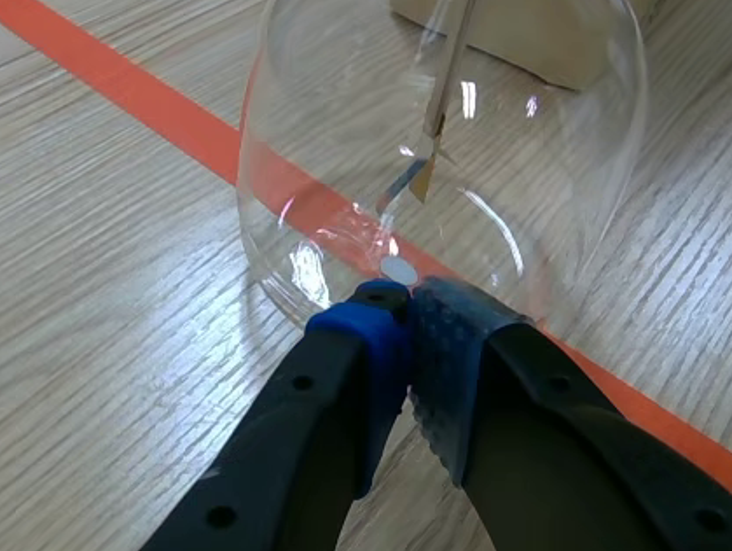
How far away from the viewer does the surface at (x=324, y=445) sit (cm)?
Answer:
Approximately 8.4 cm.
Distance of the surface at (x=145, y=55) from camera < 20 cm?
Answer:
No.
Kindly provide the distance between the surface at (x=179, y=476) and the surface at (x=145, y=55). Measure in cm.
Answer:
Approximately 16.8 cm.
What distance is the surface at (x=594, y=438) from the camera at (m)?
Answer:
Approximately 0.079 m.
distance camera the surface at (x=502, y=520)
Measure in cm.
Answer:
Approximately 10.1 cm.
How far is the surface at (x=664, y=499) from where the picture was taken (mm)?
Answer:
Approximately 69 mm.
